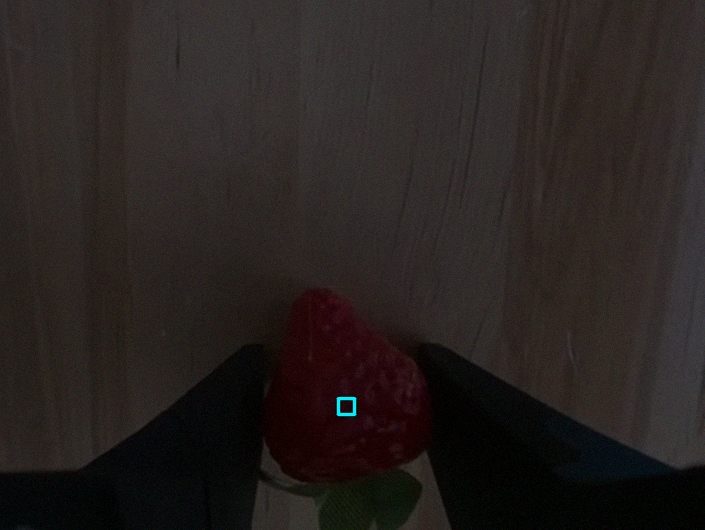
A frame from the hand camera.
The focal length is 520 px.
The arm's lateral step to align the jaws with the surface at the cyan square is 0.003m to the left.
